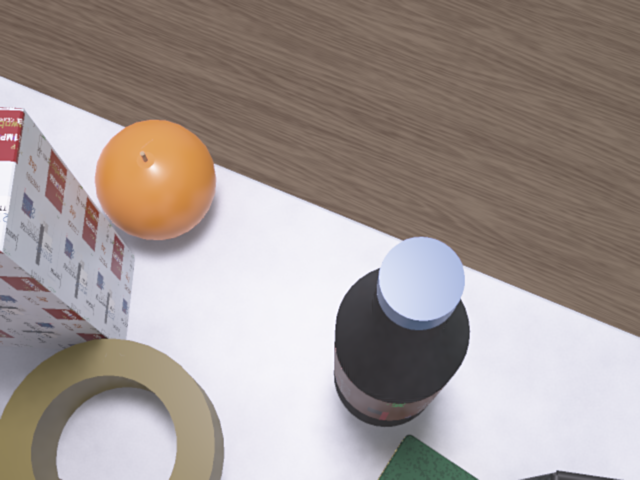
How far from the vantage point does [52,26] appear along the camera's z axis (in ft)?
5.391

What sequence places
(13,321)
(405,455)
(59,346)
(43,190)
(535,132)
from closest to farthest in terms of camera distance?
(43,190), (13,321), (405,455), (59,346), (535,132)

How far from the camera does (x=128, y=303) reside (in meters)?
0.559

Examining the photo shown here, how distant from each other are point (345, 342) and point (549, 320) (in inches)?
7.73

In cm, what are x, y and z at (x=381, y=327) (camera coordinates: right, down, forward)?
(2.4, 3.4, 36.6)

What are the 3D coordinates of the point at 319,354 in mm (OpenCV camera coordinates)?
(0, 67, 555)

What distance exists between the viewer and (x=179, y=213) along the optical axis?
0.529m

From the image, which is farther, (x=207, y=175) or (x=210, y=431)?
(x=207, y=175)

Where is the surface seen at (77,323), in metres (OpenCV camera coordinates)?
(-0.122, 0.042, 0.476)

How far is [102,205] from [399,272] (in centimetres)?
25.9

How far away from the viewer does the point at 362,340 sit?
1.285 ft

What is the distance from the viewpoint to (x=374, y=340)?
15.08 inches

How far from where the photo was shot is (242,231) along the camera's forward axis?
1.891 feet

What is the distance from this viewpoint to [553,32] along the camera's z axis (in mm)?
1630

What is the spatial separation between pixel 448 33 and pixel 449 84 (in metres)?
0.097

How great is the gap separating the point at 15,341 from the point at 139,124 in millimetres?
143

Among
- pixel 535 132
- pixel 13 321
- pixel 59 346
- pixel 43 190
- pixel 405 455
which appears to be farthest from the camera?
pixel 535 132

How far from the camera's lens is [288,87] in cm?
160.6

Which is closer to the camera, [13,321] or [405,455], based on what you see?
[13,321]

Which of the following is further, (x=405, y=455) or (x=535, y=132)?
(x=535, y=132)

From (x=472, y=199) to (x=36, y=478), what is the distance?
1.143 metres

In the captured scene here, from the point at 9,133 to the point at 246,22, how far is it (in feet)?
4.349

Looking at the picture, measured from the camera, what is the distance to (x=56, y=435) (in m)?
0.533
